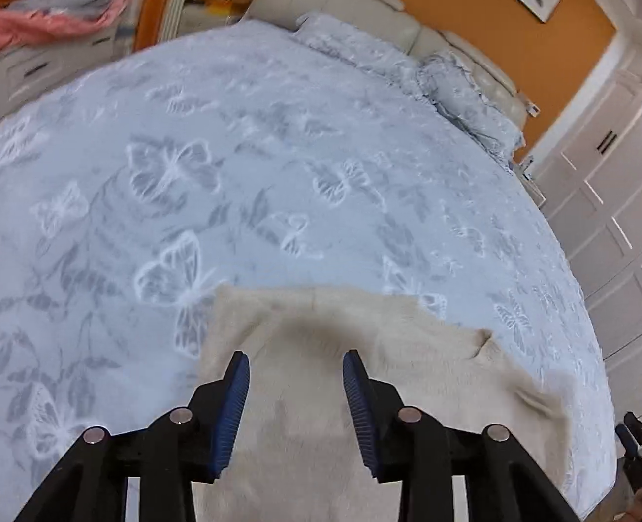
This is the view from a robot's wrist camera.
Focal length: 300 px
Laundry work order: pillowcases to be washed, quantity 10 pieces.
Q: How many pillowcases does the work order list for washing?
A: 10 pieces
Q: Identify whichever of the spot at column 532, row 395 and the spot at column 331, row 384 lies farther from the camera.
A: The spot at column 532, row 395
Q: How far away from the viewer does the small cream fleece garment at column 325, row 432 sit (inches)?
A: 8.5 inches
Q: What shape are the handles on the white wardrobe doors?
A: They are straight, narrow bars.
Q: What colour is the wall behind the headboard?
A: The wall is orange.
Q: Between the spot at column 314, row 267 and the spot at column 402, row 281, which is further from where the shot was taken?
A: The spot at column 402, row 281
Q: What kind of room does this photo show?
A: It shows a bedroom.
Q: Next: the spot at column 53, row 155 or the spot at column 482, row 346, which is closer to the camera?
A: The spot at column 53, row 155
